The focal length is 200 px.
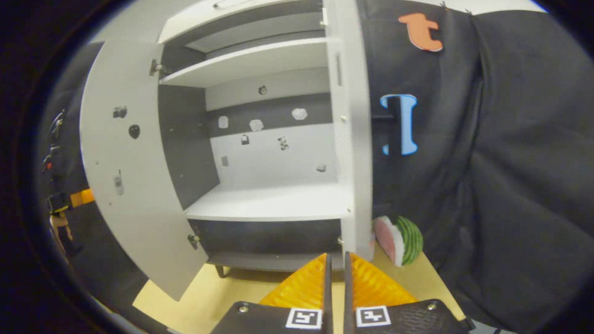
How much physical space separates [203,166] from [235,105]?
0.729ft

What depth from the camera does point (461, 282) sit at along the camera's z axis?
50.0cm

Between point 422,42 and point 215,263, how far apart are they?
38.99 inches

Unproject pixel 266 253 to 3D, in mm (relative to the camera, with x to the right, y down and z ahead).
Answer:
(-94, 266, 488)

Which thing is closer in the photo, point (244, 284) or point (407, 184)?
point (244, 284)

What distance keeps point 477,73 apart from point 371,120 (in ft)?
1.44

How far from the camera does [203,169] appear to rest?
53.4 cm

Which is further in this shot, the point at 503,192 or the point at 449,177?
the point at 449,177

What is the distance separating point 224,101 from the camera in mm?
544

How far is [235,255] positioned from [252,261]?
0.06 meters

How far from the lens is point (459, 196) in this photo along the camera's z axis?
0.54 meters

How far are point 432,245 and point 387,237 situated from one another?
423 mm

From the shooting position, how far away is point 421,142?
535 mm

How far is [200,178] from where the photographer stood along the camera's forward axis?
0.52 meters

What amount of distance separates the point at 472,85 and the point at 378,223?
62.5 cm

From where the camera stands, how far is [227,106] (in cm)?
54.8

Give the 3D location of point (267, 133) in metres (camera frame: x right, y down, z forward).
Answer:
(-0.087, -0.109, 0.559)

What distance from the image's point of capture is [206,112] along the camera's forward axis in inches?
21.88

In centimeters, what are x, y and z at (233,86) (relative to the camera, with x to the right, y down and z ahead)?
(-20.0, -27.1, 52.6)

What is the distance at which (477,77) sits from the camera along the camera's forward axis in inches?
14.50
